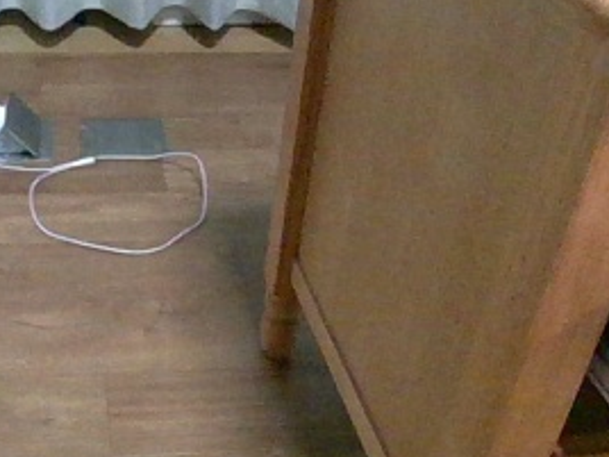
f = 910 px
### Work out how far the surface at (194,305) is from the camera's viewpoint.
102.9 cm

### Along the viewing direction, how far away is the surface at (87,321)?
98.2 cm

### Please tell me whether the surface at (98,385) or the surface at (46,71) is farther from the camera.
the surface at (46,71)

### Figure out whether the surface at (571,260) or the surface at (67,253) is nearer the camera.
the surface at (571,260)

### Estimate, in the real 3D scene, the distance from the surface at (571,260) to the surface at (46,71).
131.2 cm

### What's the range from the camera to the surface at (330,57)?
72.5 cm

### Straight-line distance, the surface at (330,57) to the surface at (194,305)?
40.3 cm

